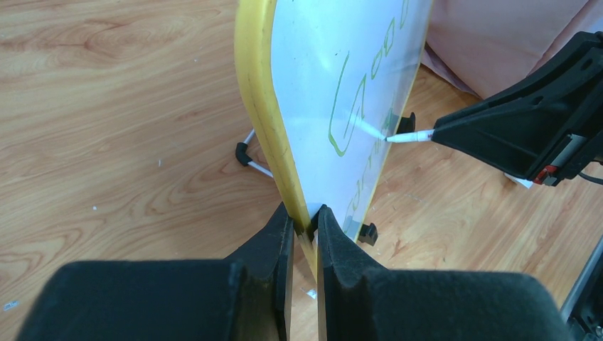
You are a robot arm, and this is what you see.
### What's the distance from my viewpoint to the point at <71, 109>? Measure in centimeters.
27.2 centimeters

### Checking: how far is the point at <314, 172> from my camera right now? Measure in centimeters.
12.0 centimeters

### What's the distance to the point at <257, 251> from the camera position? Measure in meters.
0.086 meters

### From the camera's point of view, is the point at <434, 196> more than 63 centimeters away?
Nope

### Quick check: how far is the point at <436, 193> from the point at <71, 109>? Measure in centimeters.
40.7 centimeters

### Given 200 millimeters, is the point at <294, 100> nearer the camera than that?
Yep

